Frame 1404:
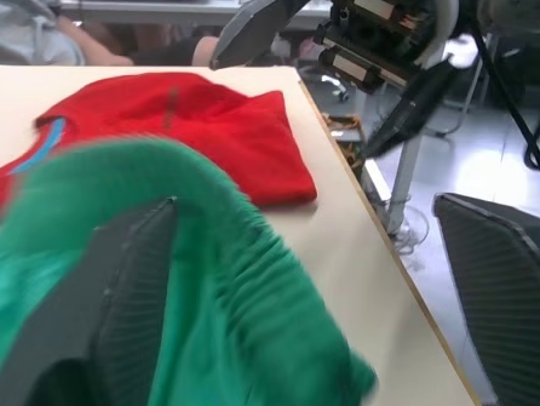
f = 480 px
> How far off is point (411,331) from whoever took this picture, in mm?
254
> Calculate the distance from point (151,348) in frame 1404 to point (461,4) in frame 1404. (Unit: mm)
252
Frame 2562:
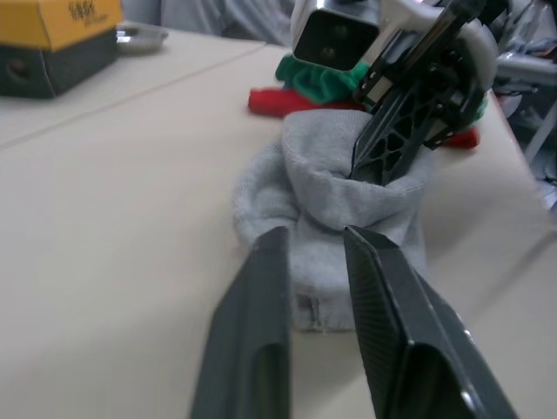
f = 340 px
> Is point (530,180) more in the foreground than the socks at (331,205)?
No.
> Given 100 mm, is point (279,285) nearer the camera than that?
Yes.
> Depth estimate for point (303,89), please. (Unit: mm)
362
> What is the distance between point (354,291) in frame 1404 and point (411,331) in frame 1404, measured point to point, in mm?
37
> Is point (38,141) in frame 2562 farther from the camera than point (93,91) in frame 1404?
No.
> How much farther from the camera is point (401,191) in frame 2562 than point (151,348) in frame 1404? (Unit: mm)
61
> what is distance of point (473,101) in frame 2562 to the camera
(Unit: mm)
179
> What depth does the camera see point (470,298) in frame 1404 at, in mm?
88
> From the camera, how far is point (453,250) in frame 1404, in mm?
95
